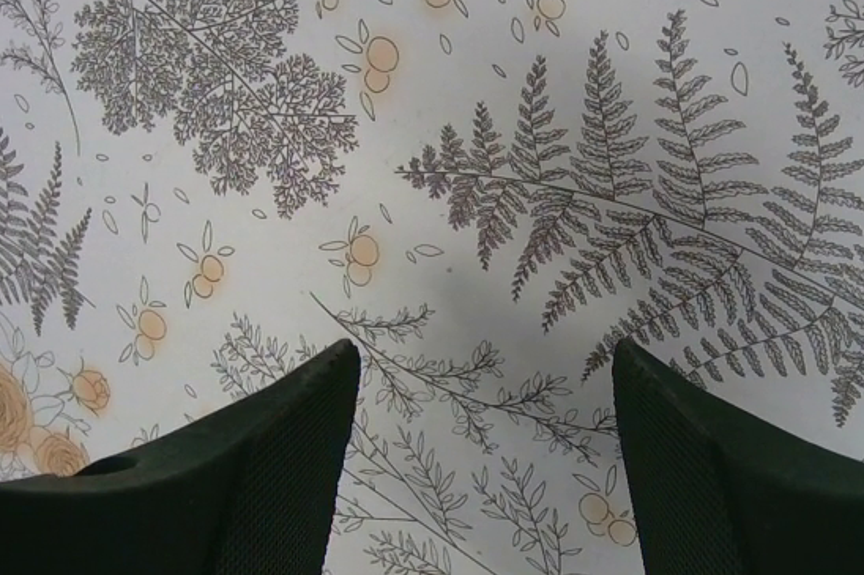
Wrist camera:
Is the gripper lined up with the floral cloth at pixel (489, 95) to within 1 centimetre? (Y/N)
N
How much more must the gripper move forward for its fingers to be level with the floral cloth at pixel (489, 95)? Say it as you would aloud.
seven centimetres
